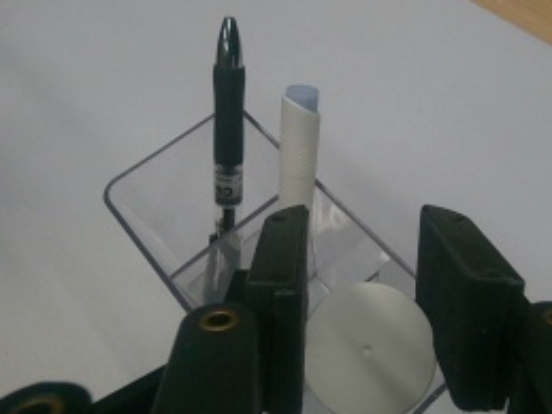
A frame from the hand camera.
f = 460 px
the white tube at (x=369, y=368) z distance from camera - 8 cm
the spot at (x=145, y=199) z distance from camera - 18 cm
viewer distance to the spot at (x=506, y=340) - 7 cm
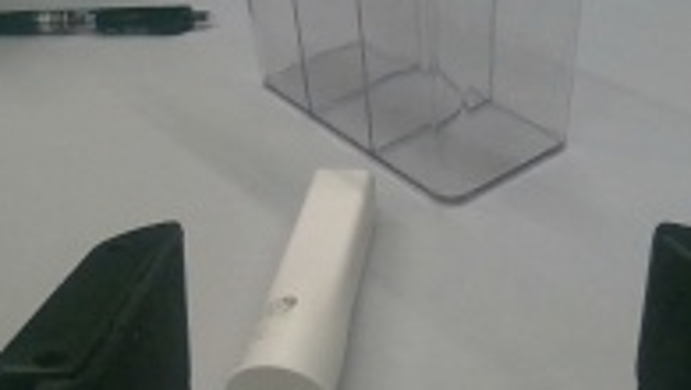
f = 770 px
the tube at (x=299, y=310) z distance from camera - 19 cm
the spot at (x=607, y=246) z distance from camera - 23 cm
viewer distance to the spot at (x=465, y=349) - 20 cm
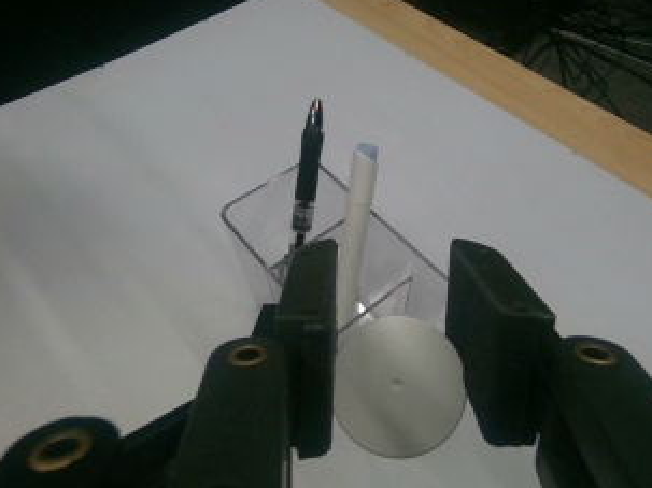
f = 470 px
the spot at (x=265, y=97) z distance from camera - 45 cm
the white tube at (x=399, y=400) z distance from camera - 8 cm
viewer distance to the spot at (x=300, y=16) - 54 cm
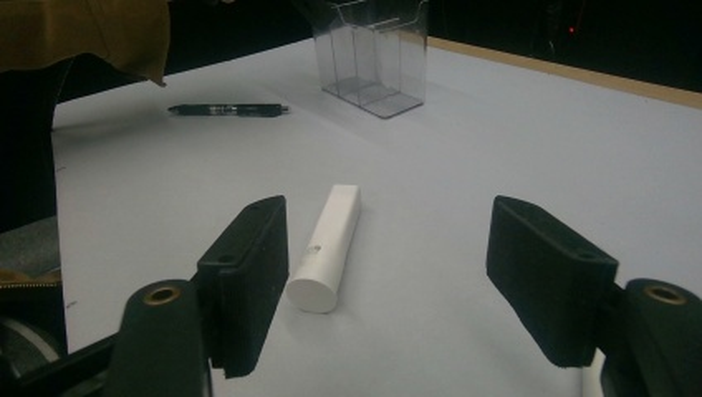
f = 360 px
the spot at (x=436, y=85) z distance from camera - 43 cm
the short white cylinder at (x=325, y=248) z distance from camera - 19 cm
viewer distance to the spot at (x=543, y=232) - 8 cm
